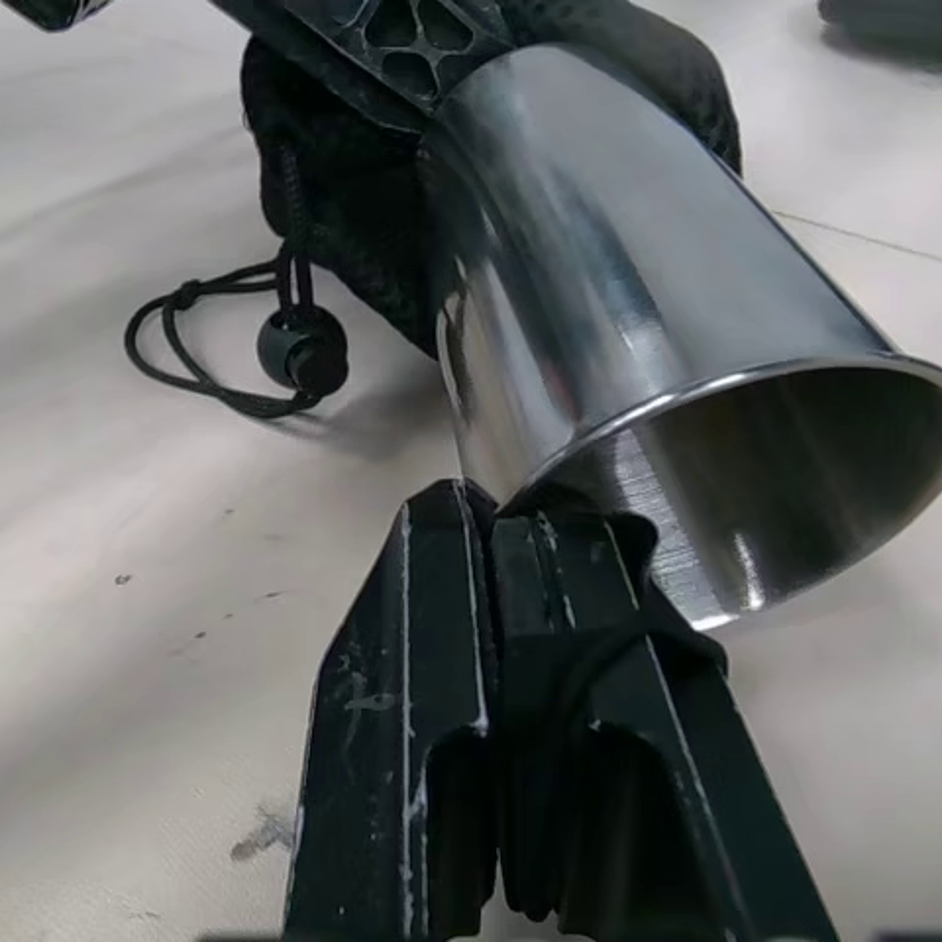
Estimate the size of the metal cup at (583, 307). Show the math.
Real span ≈ 8.3 cm
Edge pixels: (422, 157), (854, 560)
Span in the image = sqrt((854 - 422)^2 + (560 - 157)^2) = 591 px
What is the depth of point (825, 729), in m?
0.10
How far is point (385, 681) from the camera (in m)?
0.06
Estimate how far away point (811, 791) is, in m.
0.10
